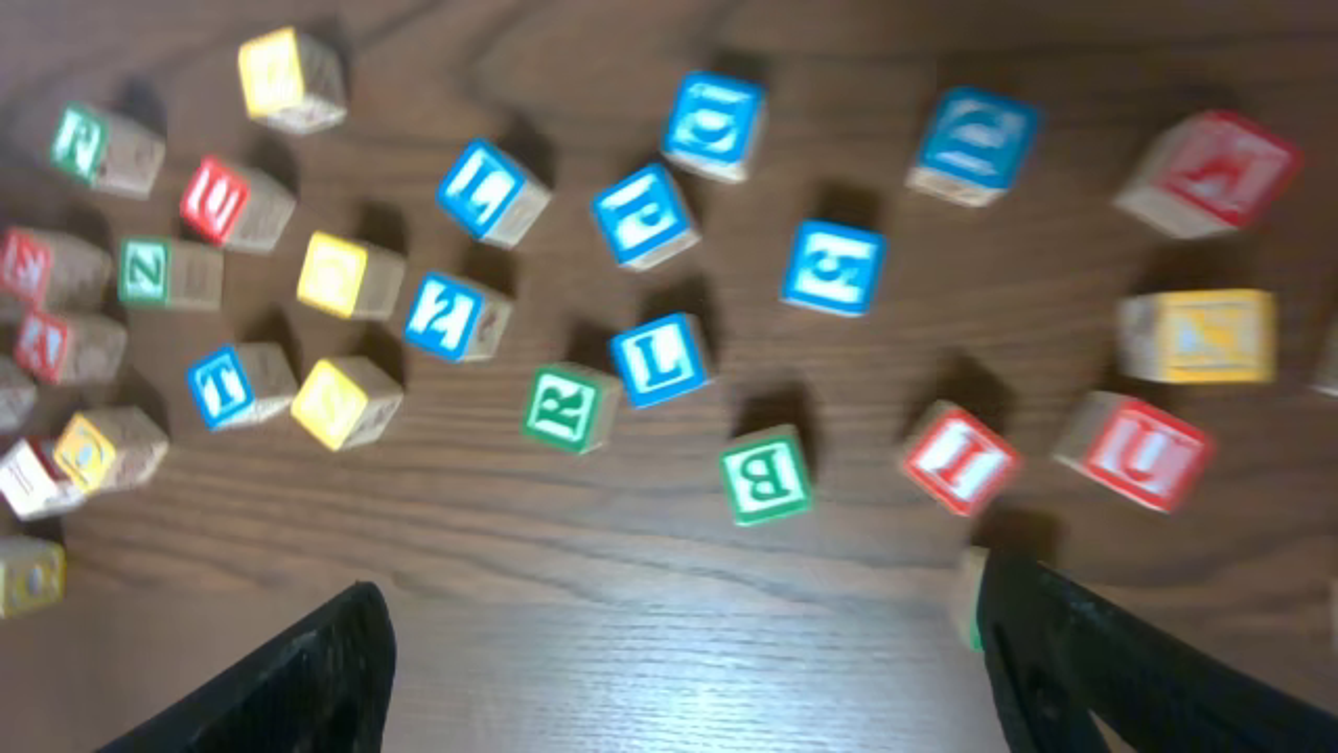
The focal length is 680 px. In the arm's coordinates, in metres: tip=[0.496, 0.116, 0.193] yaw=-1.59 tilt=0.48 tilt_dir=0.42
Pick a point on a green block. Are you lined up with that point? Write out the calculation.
Green block: pixel (764, 471)
Spot straight below the gripper: (759, 466)
Offset right in the picture ≈ 0.002 m
Offset up in the picture ≈ -0.002 m
Picture right, in the arm's axes = (cos(yaw), sin(yaw)) = (cos(-1.59), sin(-1.59)) = (-0.019, -1.000)
Picture up, in the arm's axes = (-sin(yaw), cos(yaw)) = (1.000, -0.019)
Move = offset right × picture right + offset up × picture up = 0.002 × (-0.019, -1.000) + (-0.002) × (1.000, -0.019) = (-0.002, -0.002) m
Target = tip + move = (0.496, 0.116) + (-0.002, -0.002) = (0.494, 0.114) m
Distance to move = √((-0.002)² + (-0.002)²) = 0.003 m
Lined up (within 0.02 m)? 0.003 < 0.02, so yes
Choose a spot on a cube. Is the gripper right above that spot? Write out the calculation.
Cube: pixel (642, 218)
Spot straight below the gripper: (759, 466)
Offset right in the picture ≈ -0.045 m
Offset up in the picture ≈ 0.095 m
Picture right, in the arm's axes = (cos(yaw), sin(yaw)) = (cos(-1.59), sin(-1.59)) = (-0.019, -1.000)
Picture up, in the arm's axes = (-sin(yaw), cos(yaw)) = (1.000, -0.019)
Move = offset right × picture right + offset up × picture up = -0.045 × (-0.019, -1.000) + 0.095 × (1.000, -0.019) = (0.096, 0.043) m
Target = tip + move = (0.496, 0.116) + (0.096, 0.043) = (0.592, 0.159) m
Distance to move = √(0.096² + 0.043²) = 0.105 m
Lined up (within 0.02 m)? 0.105 ≥ 0.02, so no
